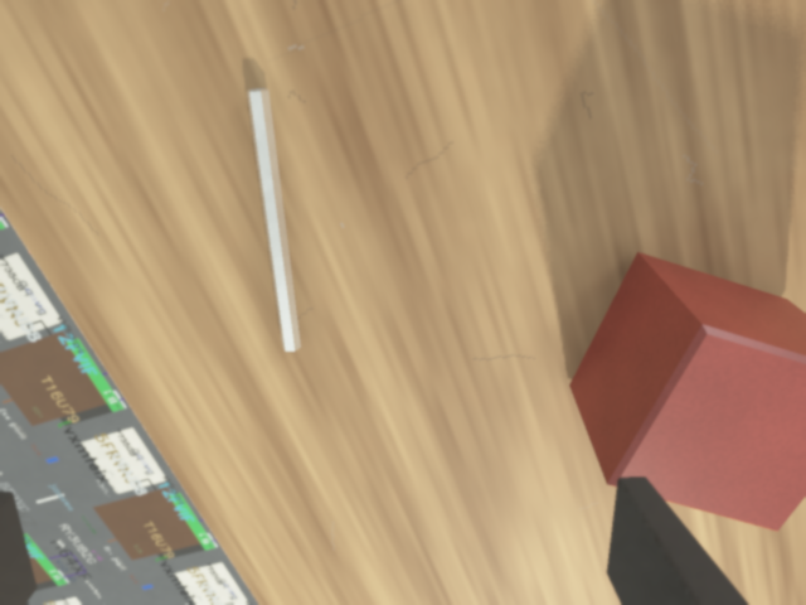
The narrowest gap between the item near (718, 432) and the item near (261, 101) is 6.1 centimetres.
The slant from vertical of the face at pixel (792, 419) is 90 deg.
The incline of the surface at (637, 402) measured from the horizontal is 90 deg.
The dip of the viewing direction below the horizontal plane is 65 deg.
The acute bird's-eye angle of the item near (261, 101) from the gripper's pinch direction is 88 deg.
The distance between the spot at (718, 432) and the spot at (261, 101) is 9.9 centimetres.
